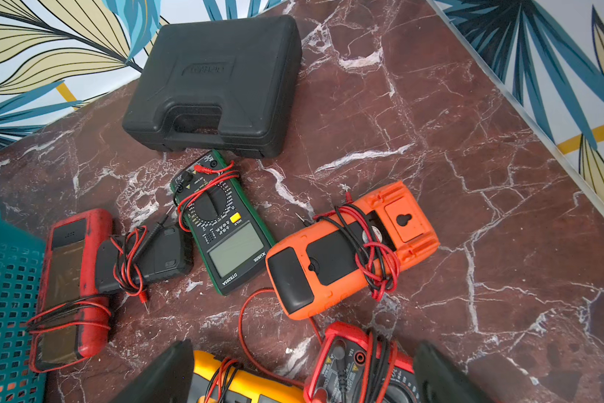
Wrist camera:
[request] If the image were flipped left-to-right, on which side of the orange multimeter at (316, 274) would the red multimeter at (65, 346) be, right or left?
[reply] right
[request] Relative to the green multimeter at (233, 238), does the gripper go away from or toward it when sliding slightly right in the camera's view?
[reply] away from
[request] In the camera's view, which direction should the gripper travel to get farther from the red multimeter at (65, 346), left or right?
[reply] right
